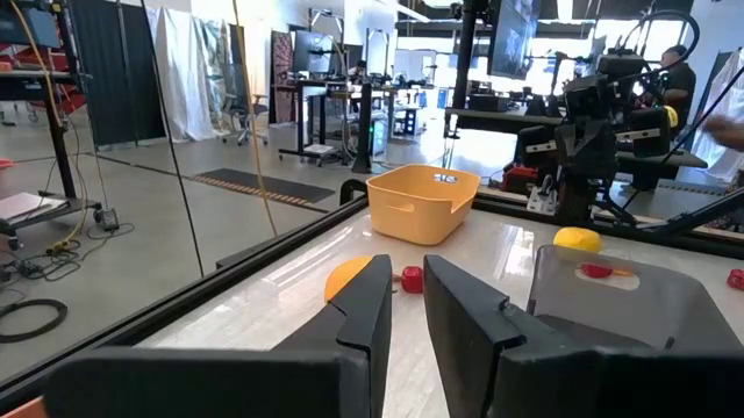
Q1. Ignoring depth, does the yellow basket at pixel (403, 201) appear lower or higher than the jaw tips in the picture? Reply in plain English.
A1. In the picture, the yellow basket at pixel (403, 201) appears higher than the jaw tips.

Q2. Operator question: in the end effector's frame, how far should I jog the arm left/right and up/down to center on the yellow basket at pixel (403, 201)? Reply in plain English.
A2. Shift 1.2in right and 4.6in down.

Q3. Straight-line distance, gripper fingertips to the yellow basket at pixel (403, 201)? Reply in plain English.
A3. Distance is 17.7in.

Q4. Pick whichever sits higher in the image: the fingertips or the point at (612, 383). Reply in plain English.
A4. In the image, the fingertips appear higher than the point at (612, 383).

